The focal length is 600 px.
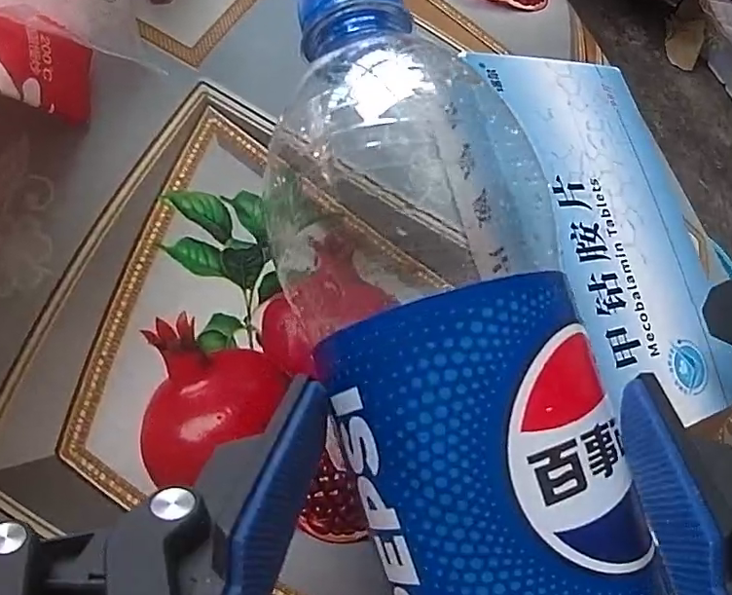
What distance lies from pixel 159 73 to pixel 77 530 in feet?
0.43

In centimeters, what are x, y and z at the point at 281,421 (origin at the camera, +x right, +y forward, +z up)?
(-1.6, 10.8, -2.3)

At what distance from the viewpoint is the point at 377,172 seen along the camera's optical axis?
114 millimetres

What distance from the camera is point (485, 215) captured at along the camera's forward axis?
11.3 cm

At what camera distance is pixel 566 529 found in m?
0.10

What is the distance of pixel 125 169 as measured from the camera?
158mm

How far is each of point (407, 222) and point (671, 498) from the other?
68 millimetres

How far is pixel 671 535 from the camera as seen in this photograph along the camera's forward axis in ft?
0.26

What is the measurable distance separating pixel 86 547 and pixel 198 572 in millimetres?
21

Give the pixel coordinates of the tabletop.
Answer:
(8,213)

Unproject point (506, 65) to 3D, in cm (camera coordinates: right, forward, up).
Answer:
(4.3, 17.6, 7.3)

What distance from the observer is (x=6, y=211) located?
0.14 meters

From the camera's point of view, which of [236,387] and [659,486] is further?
[236,387]

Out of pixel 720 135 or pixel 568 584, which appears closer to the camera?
pixel 568 584

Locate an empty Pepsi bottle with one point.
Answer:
(437, 291)

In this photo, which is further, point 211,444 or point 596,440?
point 211,444

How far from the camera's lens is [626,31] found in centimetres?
107.0

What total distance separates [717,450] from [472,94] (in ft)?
0.29

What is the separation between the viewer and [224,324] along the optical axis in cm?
15.5
